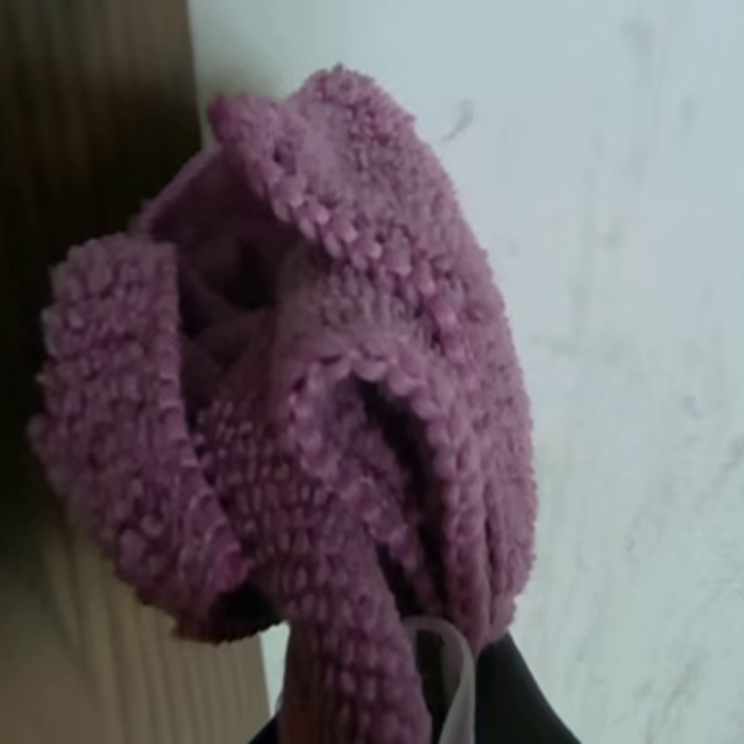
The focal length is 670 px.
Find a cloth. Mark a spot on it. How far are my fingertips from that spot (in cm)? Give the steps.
Where the fingertips would meet: pixel (405, 611), depth ≈ 9.5 cm
Cloth: pixel (280, 430), depth ≈ 7.4 cm
Ahead = object depth - fingertip depth = 7.4 - 9.5 = -2.1 cm
Right of the fingertips ≈ -1.4 cm
Down from the fingertips ≈ -2.7 cm
Straight-line distance = √(ahead² + right² + down²) = √((-2.1)² + (-1.4)² + (-2.7)²) = 3.7 cm
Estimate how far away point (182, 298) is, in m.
0.09
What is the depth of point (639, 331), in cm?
16.8
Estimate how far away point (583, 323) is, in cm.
16.9
